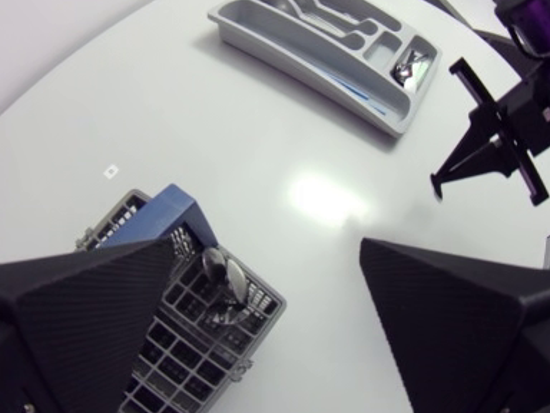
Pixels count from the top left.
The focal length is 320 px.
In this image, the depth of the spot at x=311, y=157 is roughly 16.4 inches.
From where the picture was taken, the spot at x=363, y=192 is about 15.9 inches away.
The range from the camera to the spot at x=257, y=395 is 11.5 inches.
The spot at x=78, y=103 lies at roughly 16.1 inches from the camera.
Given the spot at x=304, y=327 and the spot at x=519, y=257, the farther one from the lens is the spot at x=519, y=257.
